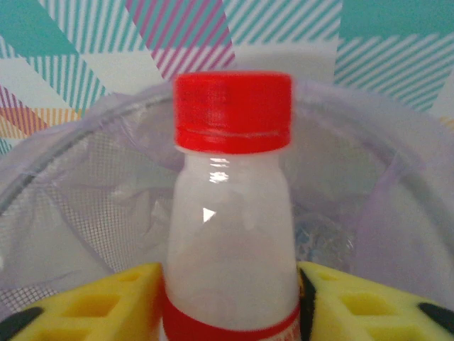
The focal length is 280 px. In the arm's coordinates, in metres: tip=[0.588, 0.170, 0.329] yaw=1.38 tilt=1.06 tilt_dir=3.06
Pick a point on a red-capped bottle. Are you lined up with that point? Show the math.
Red-capped bottle: at (231, 227)
Where the gripper would land if it went straight down: (228, 276)
Error right in the image ≈ 0.005 m
Error up in the image ≈ 0.007 m
Image right, in the arm's axes = (cos(yaw), sin(yaw)) = (cos(1.38), sin(1.38)) = (0.190, 0.982)
Image up, in the arm's axes = (-sin(yaw), cos(yaw)) = (-0.982, 0.190)
Move = error right × image right + error up × image up = 0.005 × (0.190, 0.982) + 0.007 × (-0.982, 0.190) = (-0.006, 0.006) m
Goal = tip + move = (0.588, 0.170) + (-0.006, 0.006) = (0.582, 0.176) m
Distance to move = √((-0.006)² + 0.006²) = 0.008 m
Lined up (within 0.02 m)? 0.008 < 0.02, so yes
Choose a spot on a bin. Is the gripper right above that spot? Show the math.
Bin: at (64, 177)
Where the gripper would land if it went straight down: (228, 276)
Error right in the image ≈ -0.124 m
Error up in the image ≈ 0.082 m
Image right, in the arm's axes = (cos(yaw), sin(yaw)) = (cos(1.38), sin(1.38)) = (0.190, 0.982)
Image up, in the arm's axes = (-sin(yaw), cos(yaw)) = (-0.982, 0.190)
Move = error right × image right + error up × image up = -0.124 × (0.190, 0.982) + 0.082 × (-0.982, 0.190) = (-0.104, -0.106) m
Goal = tip + move = (0.588, 0.170) + (-0.104, -0.106) = (0.484, 0.064) m
Distance to move = √((-0.104)² + (-0.106)²) = 0.148 m
Lined up (within 0.02 m)? 0.148 ≥ 0.02, so no
